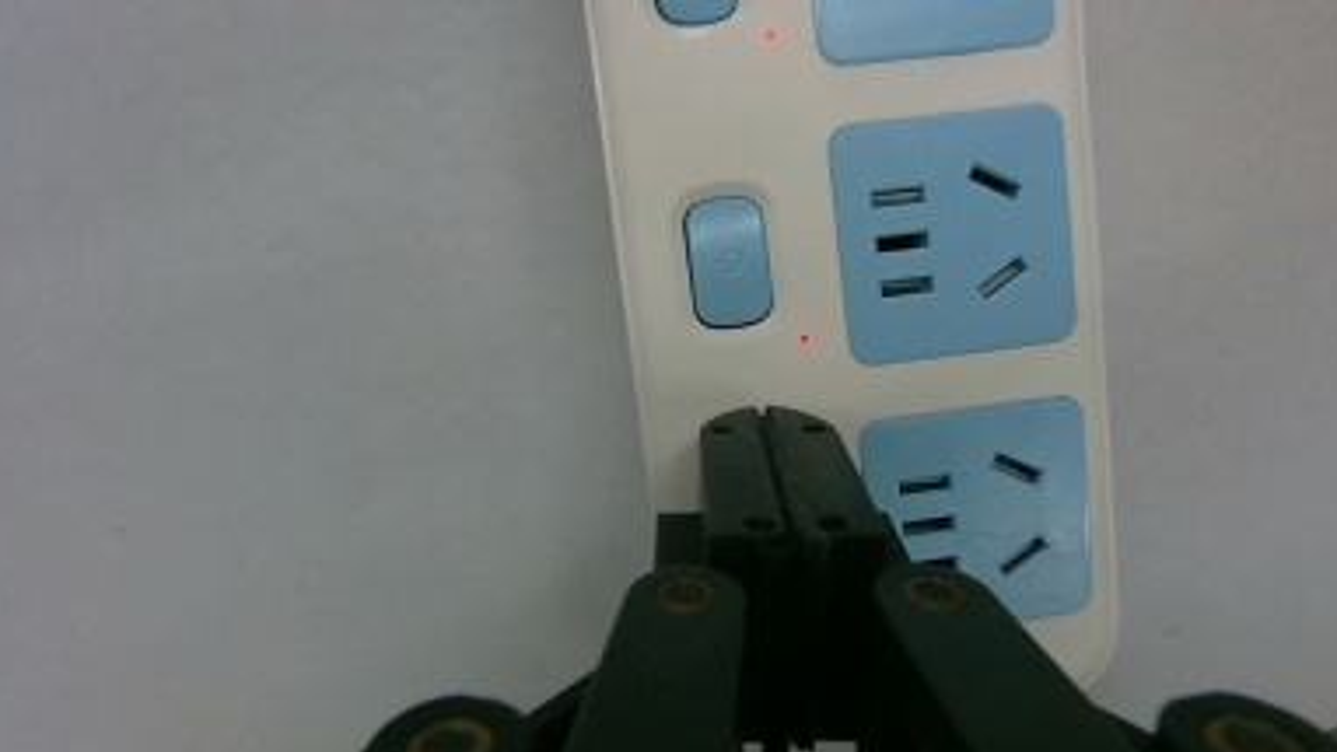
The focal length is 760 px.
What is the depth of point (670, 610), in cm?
6.9
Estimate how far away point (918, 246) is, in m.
0.116
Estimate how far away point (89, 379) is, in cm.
13.1
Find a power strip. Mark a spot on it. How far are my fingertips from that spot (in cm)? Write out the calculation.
Where the fingertips would meet: pixel (765, 470), depth: about 11.4 cm
Power strip: pixel (866, 264), depth: about 11.6 cm
Ahead = object depth - fingertip depth = 11.6 - 11.4 = 0.2 cm
Right of the fingertips: about 1.6 cm
Down from the fingertips: about -3.1 cm
Distance = sqrt(ahead^2 + right^2 + down^2) = sqrt(0.2^2 + 1.6^2 + (-3.1)^2) = 3.5 cm
